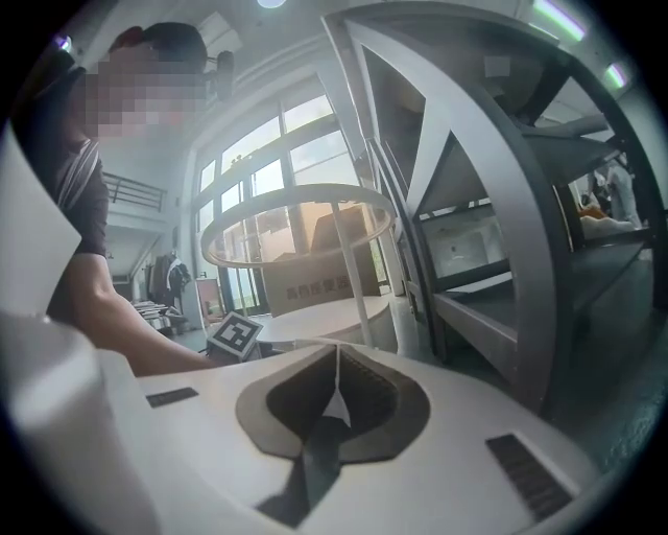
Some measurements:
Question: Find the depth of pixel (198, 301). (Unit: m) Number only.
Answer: 1.96

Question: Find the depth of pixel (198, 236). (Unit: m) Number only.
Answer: 2.73

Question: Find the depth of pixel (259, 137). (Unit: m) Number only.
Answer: 2.30

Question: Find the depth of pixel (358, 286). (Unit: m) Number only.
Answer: 0.25

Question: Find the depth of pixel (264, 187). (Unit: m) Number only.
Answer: 2.26

